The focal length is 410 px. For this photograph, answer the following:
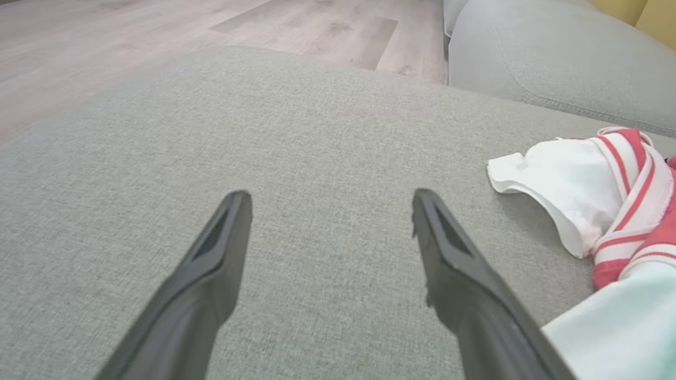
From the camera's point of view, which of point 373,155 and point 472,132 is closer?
point 373,155

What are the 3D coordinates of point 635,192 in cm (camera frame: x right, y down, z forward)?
(18.9, 0.2, 25.5)

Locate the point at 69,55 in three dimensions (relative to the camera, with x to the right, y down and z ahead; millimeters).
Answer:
(-872, -438, 1258)

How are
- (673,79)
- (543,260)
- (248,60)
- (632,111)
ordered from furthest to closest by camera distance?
1. (673,79)
2. (632,111)
3. (248,60)
4. (543,260)

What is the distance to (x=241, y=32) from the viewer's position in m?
1.702

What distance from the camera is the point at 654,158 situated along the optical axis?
274 mm

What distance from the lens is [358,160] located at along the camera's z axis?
0.302 metres

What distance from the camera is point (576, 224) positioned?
0.247m

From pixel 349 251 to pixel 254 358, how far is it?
0.077 m

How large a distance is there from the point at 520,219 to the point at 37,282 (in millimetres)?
282

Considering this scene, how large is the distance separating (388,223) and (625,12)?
1.799 meters

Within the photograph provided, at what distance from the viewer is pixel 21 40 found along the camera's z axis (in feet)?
4.225

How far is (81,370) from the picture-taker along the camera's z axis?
17.3 centimetres

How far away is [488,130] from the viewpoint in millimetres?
375

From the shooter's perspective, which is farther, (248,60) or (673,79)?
(673,79)

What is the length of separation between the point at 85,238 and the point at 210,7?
2013mm

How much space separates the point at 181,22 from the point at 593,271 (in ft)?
5.984

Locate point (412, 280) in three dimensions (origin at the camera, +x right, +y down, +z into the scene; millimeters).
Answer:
(41, 49, 224)

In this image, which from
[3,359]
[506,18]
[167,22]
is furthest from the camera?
[167,22]

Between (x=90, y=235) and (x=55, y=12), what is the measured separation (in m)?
1.814

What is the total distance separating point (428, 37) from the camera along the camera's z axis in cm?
212.0

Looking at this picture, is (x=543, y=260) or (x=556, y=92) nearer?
(x=543, y=260)

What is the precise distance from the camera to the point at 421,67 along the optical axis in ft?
5.536
